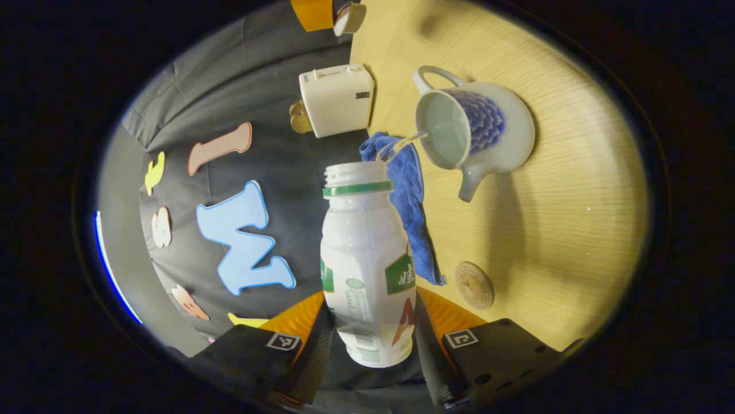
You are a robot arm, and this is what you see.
Question: What's the z-distance of the round wooden coaster at column 474, row 285 from the camera?
A: 235mm B: 121mm C: 62mm D: 455mm
Answer: A

Question: Is point column 251, row 156 in excess of 200mm from the lens?
A: Yes B: No
Answer: A

Question: What's the distance from my viewpoint to point column 417, row 313?
A: 199mm B: 100mm C: 396mm
Answer: B

Question: Point column 306, row 210 — depth?
A: 239mm B: 110mm C: 517mm D: 51mm
Answer: C

Question: Depth reading at point column 428, row 169?
A: 193mm B: 286mm C: 424mm
Answer: B

Question: Looking at this photo, would you say point column 431, row 315 is nearer to the camera than point column 394, row 89?
A: Yes B: No
Answer: A

